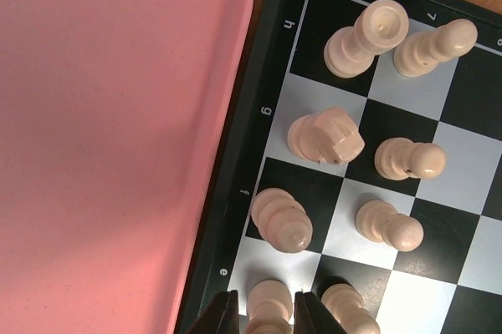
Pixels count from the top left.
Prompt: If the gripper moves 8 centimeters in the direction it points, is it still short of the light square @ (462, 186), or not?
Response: No

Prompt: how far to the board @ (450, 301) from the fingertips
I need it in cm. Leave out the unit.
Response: 9.3

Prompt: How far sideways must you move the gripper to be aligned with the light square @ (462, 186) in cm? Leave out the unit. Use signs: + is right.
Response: +8.0

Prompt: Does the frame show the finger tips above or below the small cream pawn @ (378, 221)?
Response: Below

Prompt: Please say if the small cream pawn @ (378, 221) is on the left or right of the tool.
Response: right

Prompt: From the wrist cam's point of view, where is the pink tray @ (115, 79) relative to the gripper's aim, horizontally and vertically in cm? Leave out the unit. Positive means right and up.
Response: [-5.8, +5.9]

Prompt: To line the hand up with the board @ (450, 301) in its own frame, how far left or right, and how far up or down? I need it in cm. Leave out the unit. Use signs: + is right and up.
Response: [+8.0, -3.0]

